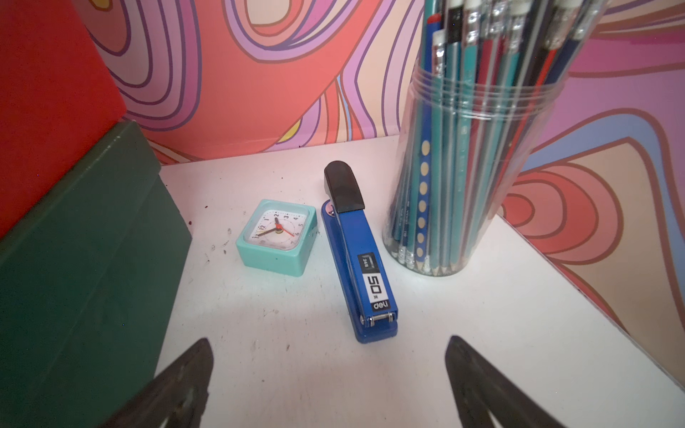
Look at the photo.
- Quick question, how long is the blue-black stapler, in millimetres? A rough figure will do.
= 152
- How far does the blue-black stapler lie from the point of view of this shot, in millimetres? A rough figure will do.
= 164
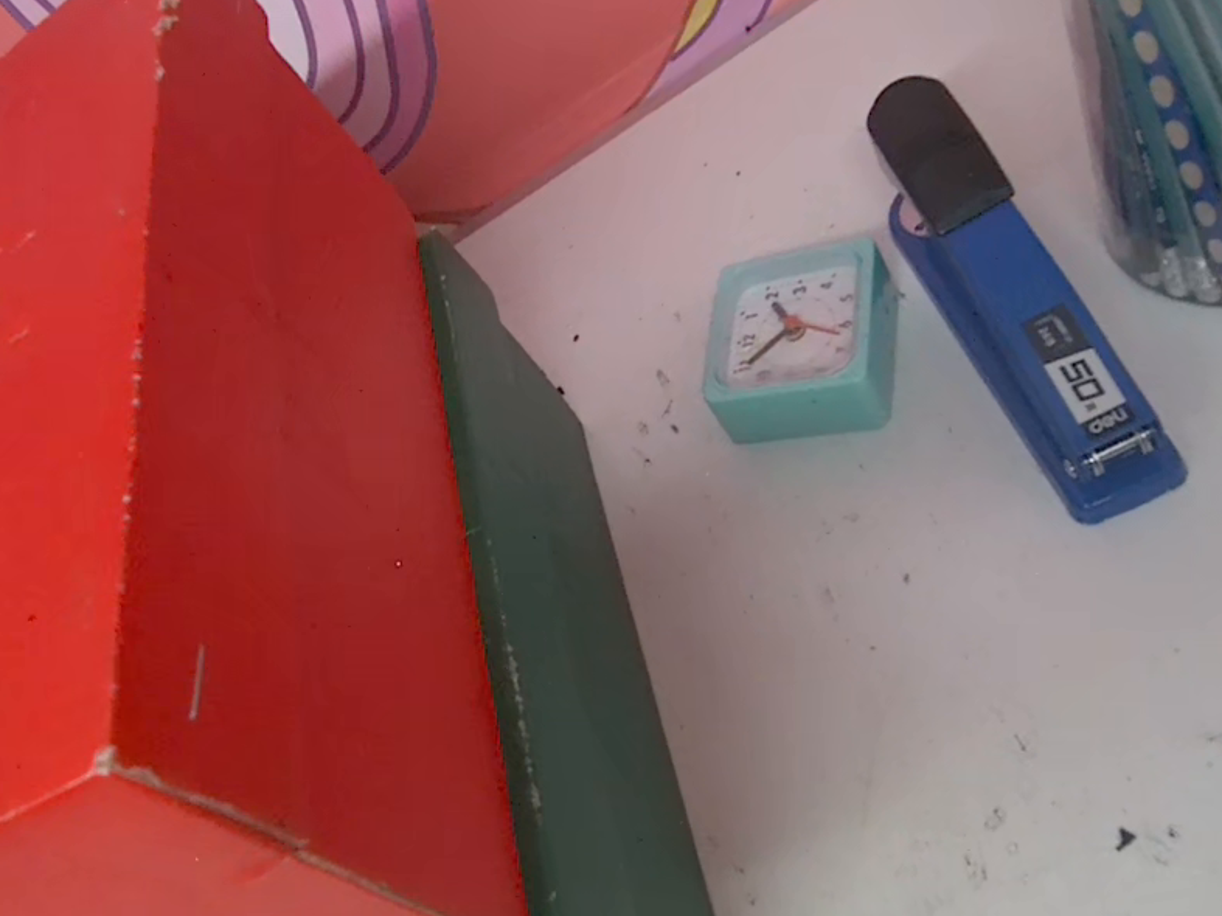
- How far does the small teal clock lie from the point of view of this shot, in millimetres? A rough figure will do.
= 390
